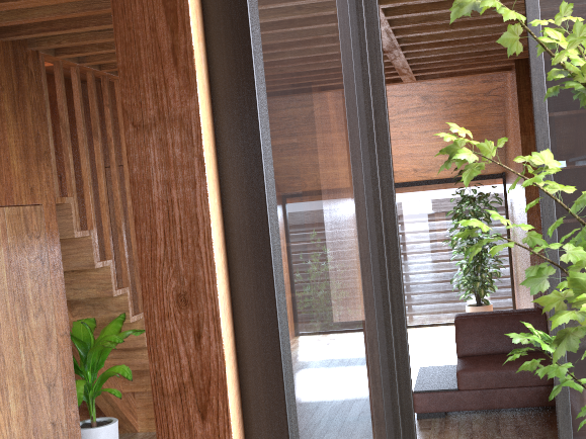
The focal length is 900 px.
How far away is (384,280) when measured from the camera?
3.12m

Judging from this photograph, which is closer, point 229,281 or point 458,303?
point 229,281

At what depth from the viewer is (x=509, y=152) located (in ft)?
26.3

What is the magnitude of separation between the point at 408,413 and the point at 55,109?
413 cm

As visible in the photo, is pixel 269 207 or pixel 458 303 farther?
pixel 458 303

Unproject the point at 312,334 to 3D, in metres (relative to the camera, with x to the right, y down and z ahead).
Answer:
(0.04, 0.23, 1.77)

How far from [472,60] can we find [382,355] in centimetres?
361

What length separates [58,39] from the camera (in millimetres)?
4284

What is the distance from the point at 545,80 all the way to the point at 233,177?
2.14 meters

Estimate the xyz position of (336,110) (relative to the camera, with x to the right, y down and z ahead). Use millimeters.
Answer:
(117, -289, 2400)

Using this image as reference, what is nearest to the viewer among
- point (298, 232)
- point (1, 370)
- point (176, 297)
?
point (176, 297)

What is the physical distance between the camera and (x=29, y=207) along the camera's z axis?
4.17 m

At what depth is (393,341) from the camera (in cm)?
312

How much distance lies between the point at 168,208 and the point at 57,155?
5.49m

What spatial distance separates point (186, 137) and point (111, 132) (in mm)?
4314

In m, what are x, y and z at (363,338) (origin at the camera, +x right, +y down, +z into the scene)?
(0.20, 0.34, 2.55)

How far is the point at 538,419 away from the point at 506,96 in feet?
10.9

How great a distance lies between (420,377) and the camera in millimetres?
6062

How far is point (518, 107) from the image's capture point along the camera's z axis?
629cm

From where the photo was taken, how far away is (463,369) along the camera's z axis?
5627 millimetres

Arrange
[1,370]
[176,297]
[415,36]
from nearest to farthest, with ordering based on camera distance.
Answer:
[176,297] → [1,370] → [415,36]

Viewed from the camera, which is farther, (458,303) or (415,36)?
(458,303)

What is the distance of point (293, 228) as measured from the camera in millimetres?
1676
